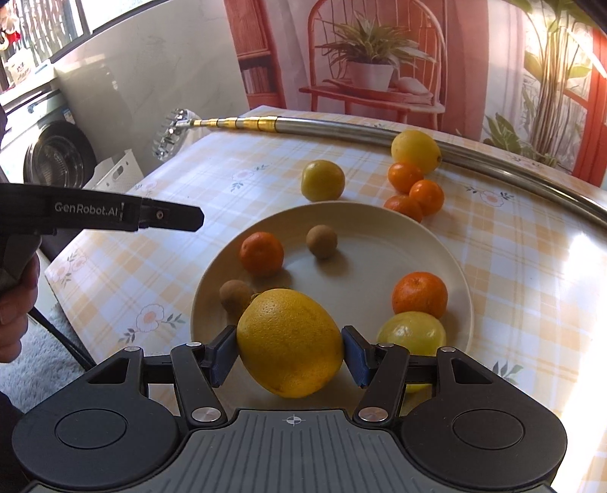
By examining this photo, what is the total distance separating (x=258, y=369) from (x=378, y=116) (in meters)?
0.83

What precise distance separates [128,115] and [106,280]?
1.26 meters

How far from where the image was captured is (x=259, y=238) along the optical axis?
222 mm

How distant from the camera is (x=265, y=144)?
42.9 cm

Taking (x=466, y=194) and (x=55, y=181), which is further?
(x=55, y=181)

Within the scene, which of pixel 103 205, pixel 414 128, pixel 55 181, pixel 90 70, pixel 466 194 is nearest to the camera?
pixel 103 205

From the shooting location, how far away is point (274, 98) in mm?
891

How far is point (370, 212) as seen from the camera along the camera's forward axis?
0.24 meters

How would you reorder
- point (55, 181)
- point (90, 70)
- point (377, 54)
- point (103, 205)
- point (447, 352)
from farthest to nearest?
1. point (55, 181)
2. point (90, 70)
3. point (377, 54)
4. point (103, 205)
5. point (447, 352)

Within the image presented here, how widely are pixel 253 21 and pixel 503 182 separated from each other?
2.966ft

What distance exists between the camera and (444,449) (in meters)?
0.04

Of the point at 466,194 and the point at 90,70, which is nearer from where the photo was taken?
the point at 466,194

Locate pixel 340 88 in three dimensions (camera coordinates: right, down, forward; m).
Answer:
(0.152, -0.538, 0.736)

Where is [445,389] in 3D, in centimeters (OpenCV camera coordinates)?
(4.1, 3.3, 6.2)

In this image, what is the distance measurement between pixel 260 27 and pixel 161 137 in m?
0.51

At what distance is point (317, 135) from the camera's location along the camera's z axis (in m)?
0.41

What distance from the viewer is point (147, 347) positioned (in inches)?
8.34

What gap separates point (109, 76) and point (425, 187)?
57.77 inches

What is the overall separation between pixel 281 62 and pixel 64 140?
1.08m

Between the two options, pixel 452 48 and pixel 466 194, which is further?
pixel 452 48

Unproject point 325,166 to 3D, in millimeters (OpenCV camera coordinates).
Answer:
(35, -97, 269)

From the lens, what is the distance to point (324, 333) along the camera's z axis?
113 millimetres

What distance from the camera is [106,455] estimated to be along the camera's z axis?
3.8cm
